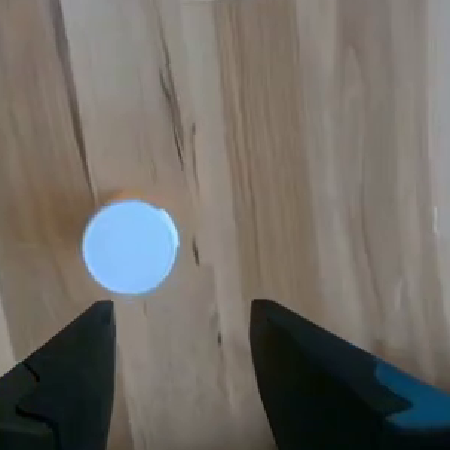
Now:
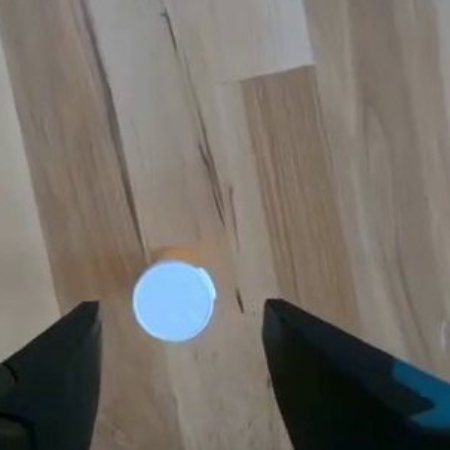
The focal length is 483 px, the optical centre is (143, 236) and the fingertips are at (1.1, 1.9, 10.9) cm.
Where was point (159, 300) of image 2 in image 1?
[113, 247]
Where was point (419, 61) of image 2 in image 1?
out of view
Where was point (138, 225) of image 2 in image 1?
[87, 162]
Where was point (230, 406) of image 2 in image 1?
[179, 362]
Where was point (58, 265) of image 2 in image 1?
out of view
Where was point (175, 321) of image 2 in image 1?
[130, 272]
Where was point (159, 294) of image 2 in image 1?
[113, 241]
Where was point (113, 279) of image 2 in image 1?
[57, 223]
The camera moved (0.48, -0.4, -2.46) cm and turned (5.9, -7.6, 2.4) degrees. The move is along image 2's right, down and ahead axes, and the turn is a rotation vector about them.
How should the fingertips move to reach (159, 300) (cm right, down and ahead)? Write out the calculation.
Same point in image 1: (113, 247)
Lens distortion: small
Corrected for the turn = (113, 247) rotated by (-5.9, 7.6, -2.4) degrees = (179, 297)
Disparity in x = 179 - 159 = 20 px
Pixels from centre = 179 - 143 = 36 px
Depth = (focal length · move right - pixels from centre · move ahead) / disparity = (483 · 0.48 - 36 · (-2.46)) / 20 = (231.84 - (-88.56)) / 20 = 320.4 / 20 = 16.0 cm
Right of the camera = (x - centre x) · depth / focal length = (159 - 143) · 16.0 / 483 = 0.5 cm
Down from the camera = (y - centre y) · depth / focal length = (300 - 236) · 16.0 / 483 = 2.1 cm
Offset = (right, down, depth) - fingertips = (0.5, 2.1, 16.0) - (1.1, 1.9, 10.9) = (-0.6, 0.2, 5.1) cm
Between the fingers? no
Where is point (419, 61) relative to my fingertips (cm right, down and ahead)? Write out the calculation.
Same point in image 1: out of view, so can't triangulate
Estimated depth ≈ 20.3 cm
Right of the camera ≈ 11.7 cm
Down from the camera ≈ -7.5 cm
Offset = (right, down, depth) - fingertips = (11.7, -7.5, 20.3) - (1.1, 1.9, 10.9) = (10.6, -9.4, 9.4) cm
Between the fingers? no
